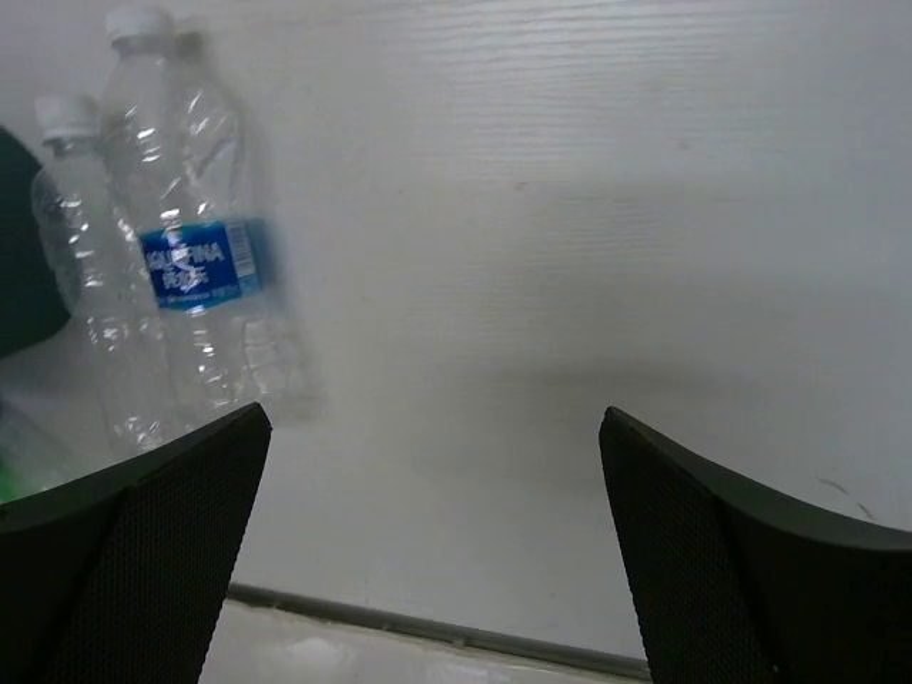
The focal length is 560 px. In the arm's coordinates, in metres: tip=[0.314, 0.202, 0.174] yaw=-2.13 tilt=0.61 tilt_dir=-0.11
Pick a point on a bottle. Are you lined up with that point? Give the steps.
Bottle: at (103, 278)
Spot straight below the gripper: (533, 284)
Gap right in the picture ≈ -0.265 m
Gap up in the picture ≈ -0.009 m
Picture right, in the arm's axes = (cos(yaw), sin(yaw)) = (cos(-2.13), sin(-2.13)) = (-0.531, -0.848)
Picture up, in the arm's axes = (-sin(yaw), cos(yaw)) = (0.848, -0.531)
Move = gap right · picture right + gap up · picture up = -0.265 · (-0.531, -0.848) + (-0.009) · (0.848, -0.531) = (0.133, 0.229) m
New position = tip + move = (0.314, 0.202) + (0.133, 0.229) = (0.447, 0.431) m
Length of the move = √(0.133² + 0.229²) = 0.265 m
Lined up (within 0.02 m)? 0.265 ≥ 0.02, so no
